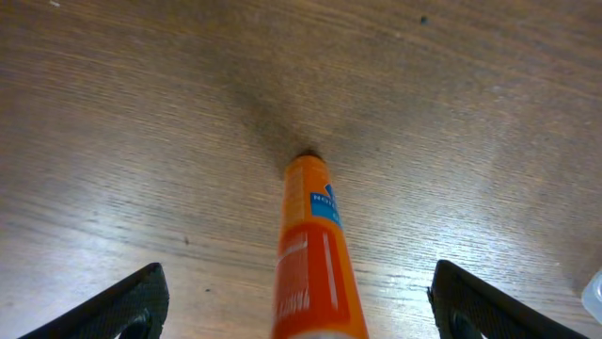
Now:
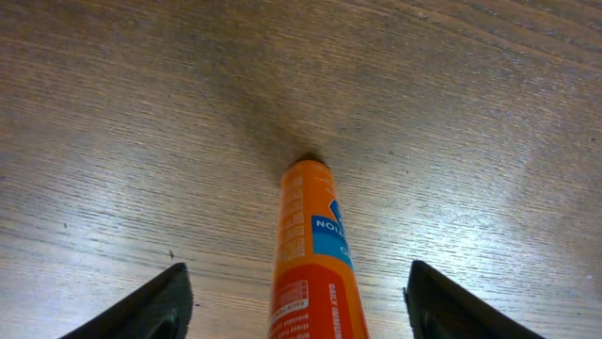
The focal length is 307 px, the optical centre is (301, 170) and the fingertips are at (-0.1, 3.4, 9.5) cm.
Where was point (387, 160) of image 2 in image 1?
[374, 156]
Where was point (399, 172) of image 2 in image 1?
[385, 167]
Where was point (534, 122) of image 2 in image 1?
[496, 124]
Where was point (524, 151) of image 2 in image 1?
[490, 148]
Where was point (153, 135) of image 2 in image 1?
[177, 133]
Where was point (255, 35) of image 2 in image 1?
[265, 51]
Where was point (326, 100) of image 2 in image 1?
[323, 104]
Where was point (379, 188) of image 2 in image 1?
[368, 181]
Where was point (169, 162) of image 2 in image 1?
[189, 157]
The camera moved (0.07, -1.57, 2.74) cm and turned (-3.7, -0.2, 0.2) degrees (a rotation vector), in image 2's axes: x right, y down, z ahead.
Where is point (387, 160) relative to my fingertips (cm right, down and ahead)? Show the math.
Match in image 1: (374, 156)
Lens distortion: small
Without the rotation = (374, 156) rotated by (3.7, 0.2, -0.2) degrees = (375, 136)
Shift in y = 136 − 160 = -24 px
Pixels from centre = 136 − 170 = -34 px
Depth = (focal length × move down − pixels from centre × move ahead) / shift = (307 × (-1.57) − (-34) × 2.74) / (-24) = (-481.99 − (-93.16)) / (-24) = -388.83 / (-24) = 16.2 cm
Right of the camera = (x − centre x) × depth / focal length = (387 − 301) × 16.2 / 307 = 4.5 cm
Down from the camera = (y − centre y) × depth / focal length = (160 − 170) × 16.2 / 307 = -0.5 cm
From the fingertips = (right, down, depth) − fingertips = (4.5, -0.5, 16.2) − (-0.1, 3.4, 9.5) = (4.6, -3.9, 6.7) cm
Is that point where the fingertips would close? no
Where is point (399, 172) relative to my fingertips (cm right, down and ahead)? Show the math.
Match in image 1: (385, 167)
Lens distortion: small
Without the rotation = (385, 167) rotated by (3.7, 0.2, -0.2) degrees = (386, 147)
Shift in y = 147 − 172 = -25 px
Pixels from centre = 147 − 170 = -23 px
Depth = (focal length × move down − pixels from centre × move ahead) / shift = (307 × (-1.57) − (-23) × 2.74) / (-25) = (-481.99 − (-63.02)) / (-25) = -418.97 / (-25) = 16.8 cm
Right of the camera = (x − centre x) × depth / focal length = (399 − 301) × 16.8 / 307 = 5.4 cm
Down from the camera = (y − centre y) × depth / focal length = (172 − 170) × 16.8 / 307 = 0.1 cm
From the fingertips = (right, down, depth) − fingertips = (5.4, 0.1, 16.8) − (-0.1, 3.4, 9.5) = (5.5, -3.3, 7.3) cm
Is that point where the fingertips would close? no
